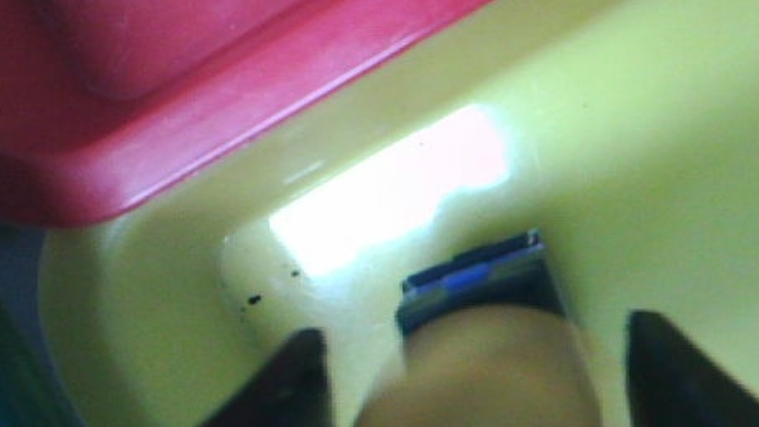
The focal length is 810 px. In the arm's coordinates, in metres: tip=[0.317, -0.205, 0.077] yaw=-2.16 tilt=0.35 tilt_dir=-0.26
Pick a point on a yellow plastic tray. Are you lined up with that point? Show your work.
Yellow plastic tray: at (735, 107)
Where the gripper would land: (490, 385)
Offset right in the image ≈ 0.046 m
Offset up in the image ≈ 0.041 m
Image right, in the arm's axes = (cos(yaw), sin(yaw)) = (cos(-2.16), sin(-2.16)) = (-0.556, -0.831)
Image up, in the arm's axes = (-sin(yaw), cos(yaw)) = (0.831, -0.556)
Move = offset right × image right + offset up × image up = 0.046 × (-0.556, -0.831) + 0.041 × (0.831, -0.556) = (0.008, -0.061) m
New position = tip + move = (0.317, -0.205) + (0.008, -0.061) = (0.325, -0.266) m
Length of the move = √(0.008² + (-0.061)²) = 0.062 m
Lined up (within 0.02 m)? 0.062 ≥ 0.02, so no
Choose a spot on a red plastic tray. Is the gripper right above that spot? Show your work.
Red plastic tray: at (151, 2)
Where the gripper would land: (490, 385)
Offset right in the image ≈ -0.080 m
Offset up in the image ≈ 0.068 m
Image right, in the arm's axes = (cos(yaw), sin(yaw)) = (cos(-2.16), sin(-2.16)) = (-0.556, -0.831)
Image up, in the arm's axes = (-sin(yaw), cos(yaw)) = (0.831, -0.556)
Move = offset right × image right + offset up × image up = -0.080 × (-0.556, -0.831) + 0.068 × (0.831, -0.556) = (0.101, 0.029) m
New position = tip + move = (0.317, -0.205) + (0.101, 0.029) = (0.418, -0.176) m
Length of the move = √(0.101² + 0.029²) = 0.105 m
Lined up (within 0.02 m)? 0.105 ≥ 0.02, so no
